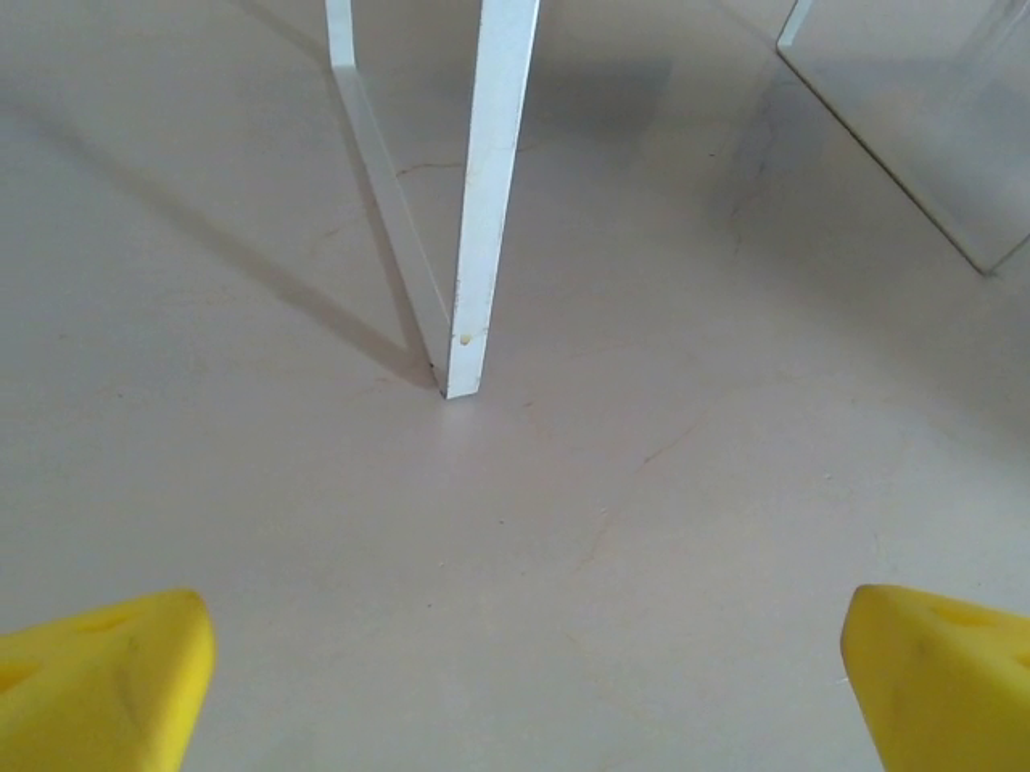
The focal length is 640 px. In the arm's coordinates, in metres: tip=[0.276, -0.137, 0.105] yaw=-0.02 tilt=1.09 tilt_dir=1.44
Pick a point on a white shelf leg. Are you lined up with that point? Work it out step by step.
White shelf leg: at (491, 193)
Where the gripper would land if lowered straight down: (461, 717)
Offset right in the image ≈ -0.007 m (measured in the arm's xy plane; from this camera angle, the point appears right of the landing spot)
Offset up in the image ≈ 0.097 m
Image right, in the arm's axes = (cos(yaw), sin(yaw)) = (cos(-0.02), sin(-0.02)) = (1.000, -0.020)
Image up, in the arm's axes = (-sin(yaw), cos(yaw)) = (0.020, 1.000)
Move = offset right · image right + offset up · image up = -0.007 · (1.000, -0.020) + 0.097 · (0.020, 1.000) = (-0.005, 0.097) m
New position = tip + move = (0.276, -0.137) + (-0.005, 0.097) = (0.271, -0.040) m
Distance to move = √((-0.005)² + 0.097²) = 0.097 m
Lined up (within 0.02 m)? 0.097 ≥ 0.02, so no
